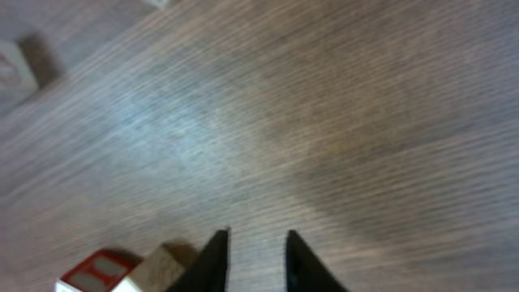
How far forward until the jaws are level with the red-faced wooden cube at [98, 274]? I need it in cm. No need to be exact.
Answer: 4
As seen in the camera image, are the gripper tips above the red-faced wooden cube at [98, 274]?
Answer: yes
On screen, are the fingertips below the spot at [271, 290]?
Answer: no
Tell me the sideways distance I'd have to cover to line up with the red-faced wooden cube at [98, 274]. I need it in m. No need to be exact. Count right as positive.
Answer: -0.10
